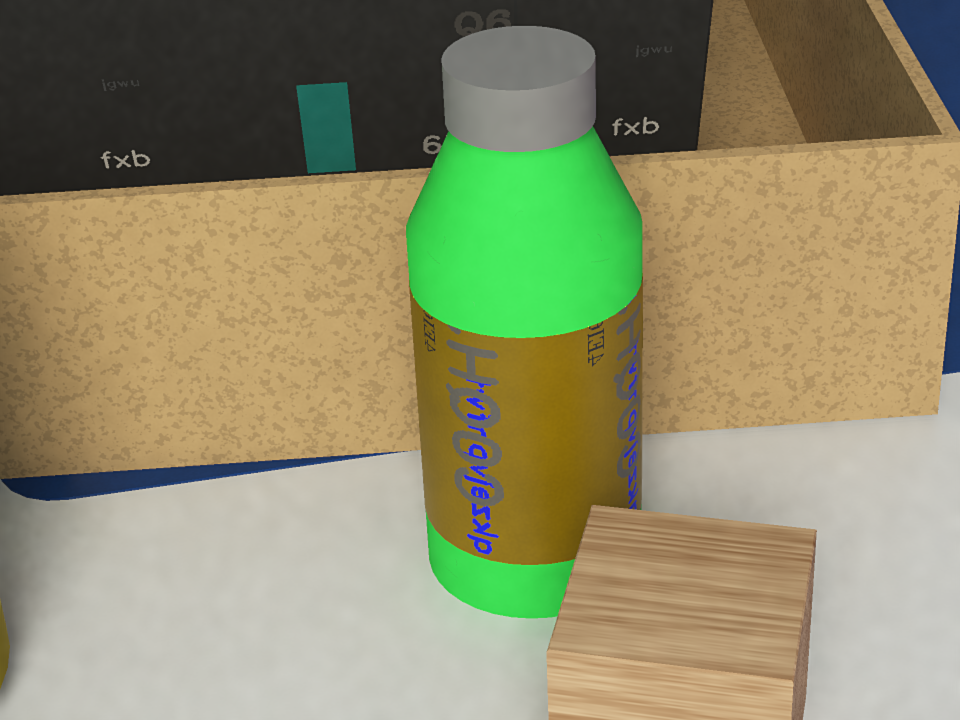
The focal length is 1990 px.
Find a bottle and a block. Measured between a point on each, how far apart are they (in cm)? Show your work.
Bottle: at (523, 322), depth ≈ 39.1 cm
Block: at (683, 620), depth ≈ 36.3 cm
Gap across the image ≈ 6.2 cm
Depth gap = 39.1 − 36.3 = 2.8 cm
Distance = √(gap across the image² + depth gap²) = √(6.2² + 2.8²) = 6.8 cm
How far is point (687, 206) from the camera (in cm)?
45.4
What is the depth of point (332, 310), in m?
0.463
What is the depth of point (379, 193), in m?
0.447
